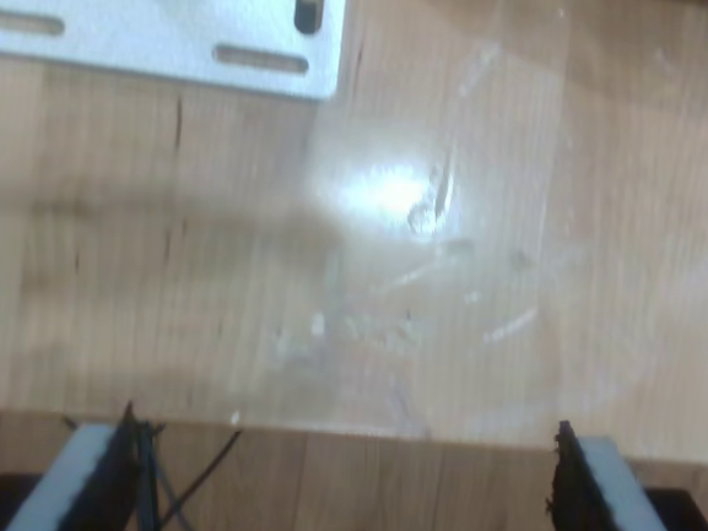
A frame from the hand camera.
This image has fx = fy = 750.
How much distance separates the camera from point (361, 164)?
261 mm
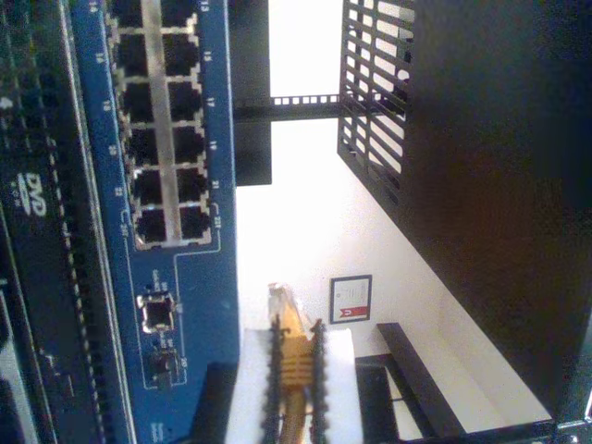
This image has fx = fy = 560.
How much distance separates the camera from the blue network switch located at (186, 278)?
203 mm
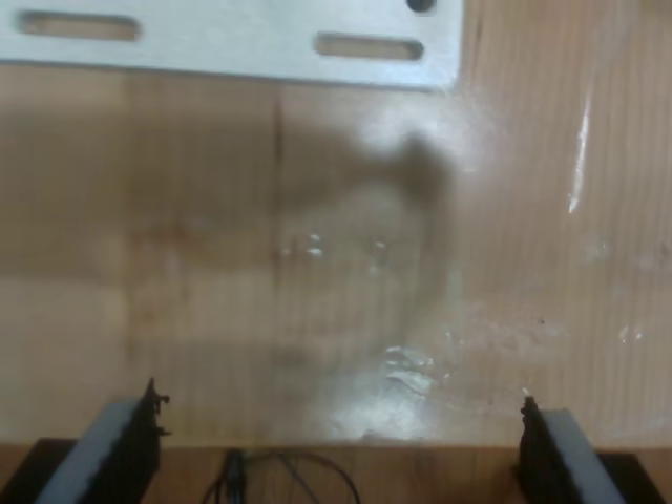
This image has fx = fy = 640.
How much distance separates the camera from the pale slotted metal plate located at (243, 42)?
175 mm
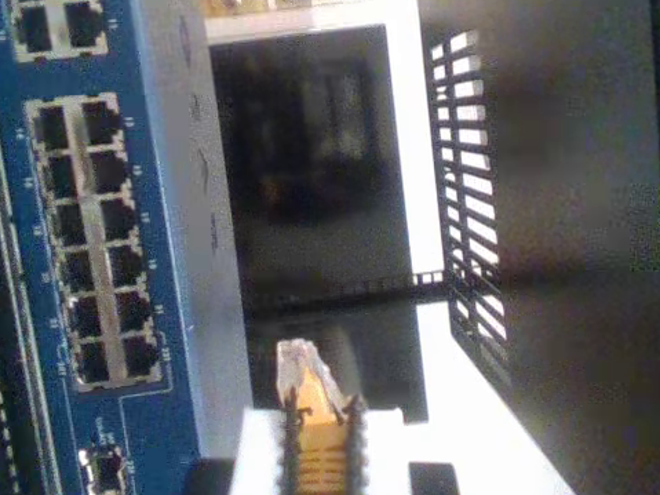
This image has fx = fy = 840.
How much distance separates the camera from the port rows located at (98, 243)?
249 mm
